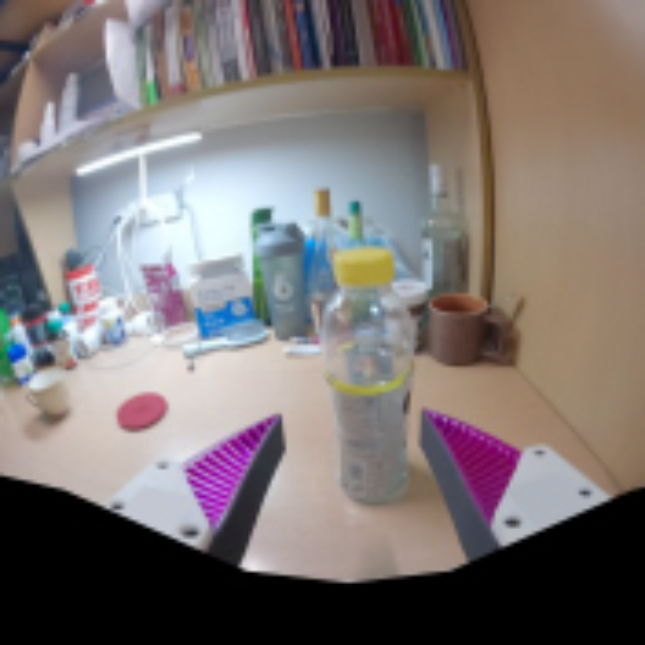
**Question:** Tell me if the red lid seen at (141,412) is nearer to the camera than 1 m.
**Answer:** yes

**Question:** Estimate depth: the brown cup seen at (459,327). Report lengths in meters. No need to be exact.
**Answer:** In camera coordinates, the brown cup seen at (459,327) has a depth of 0.46 m.

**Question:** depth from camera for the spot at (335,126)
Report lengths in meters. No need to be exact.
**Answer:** From where the picture was taken, the spot at (335,126) is about 0.71 m away.

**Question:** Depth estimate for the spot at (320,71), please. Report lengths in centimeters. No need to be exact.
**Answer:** Along the camera's viewing axis, the spot at (320,71) is 37 cm out.

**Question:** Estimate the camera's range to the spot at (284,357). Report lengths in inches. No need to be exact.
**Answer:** The distance between the lens and the spot at (284,357) is 23 in.

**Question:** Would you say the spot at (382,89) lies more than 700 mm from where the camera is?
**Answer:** no

